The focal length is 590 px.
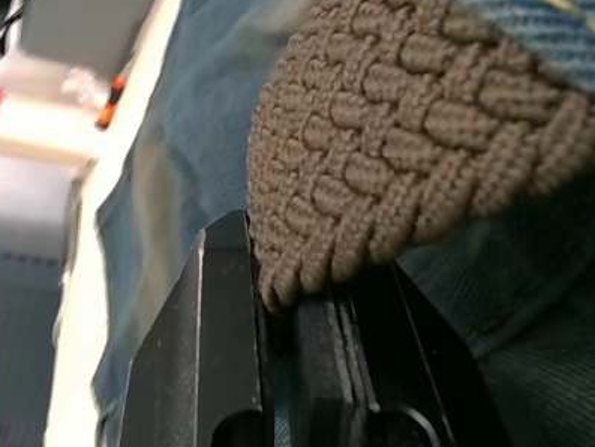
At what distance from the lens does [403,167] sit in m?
0.058

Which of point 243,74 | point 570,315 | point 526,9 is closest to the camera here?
point 526,9

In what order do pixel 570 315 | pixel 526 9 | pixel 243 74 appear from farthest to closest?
pixel 243 74 > pixel 570 315 > pixel 526 9

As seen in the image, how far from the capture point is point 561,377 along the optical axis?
8.6cm

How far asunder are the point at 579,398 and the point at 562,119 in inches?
1.82

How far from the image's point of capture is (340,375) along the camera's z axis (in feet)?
0.199

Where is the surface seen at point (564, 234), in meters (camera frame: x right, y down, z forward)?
(0.036, 0.001, 0.083)

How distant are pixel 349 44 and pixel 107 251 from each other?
36.5 cm

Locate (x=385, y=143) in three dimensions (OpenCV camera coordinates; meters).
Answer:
(0.009, -0.008, 0.060)

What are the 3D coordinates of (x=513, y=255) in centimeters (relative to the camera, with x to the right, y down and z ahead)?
(3.2, 0.5, 9.1)

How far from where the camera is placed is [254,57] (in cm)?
18.4

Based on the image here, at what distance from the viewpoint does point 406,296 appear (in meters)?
0.070

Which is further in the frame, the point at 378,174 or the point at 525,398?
the point at 525,398

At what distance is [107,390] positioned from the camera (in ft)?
1.157

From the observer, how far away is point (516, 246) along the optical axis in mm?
91

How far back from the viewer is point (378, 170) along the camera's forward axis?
0.060 m

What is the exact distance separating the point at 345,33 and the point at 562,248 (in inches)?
1.70

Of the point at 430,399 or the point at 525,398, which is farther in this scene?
the point at 525,398

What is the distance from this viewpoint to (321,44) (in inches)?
2.85

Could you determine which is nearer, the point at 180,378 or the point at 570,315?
the point at 180,378

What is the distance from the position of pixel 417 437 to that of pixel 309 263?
2.0cm

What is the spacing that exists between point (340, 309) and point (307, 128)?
2.1 centimetres

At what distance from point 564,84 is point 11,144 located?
86.2 centimetres
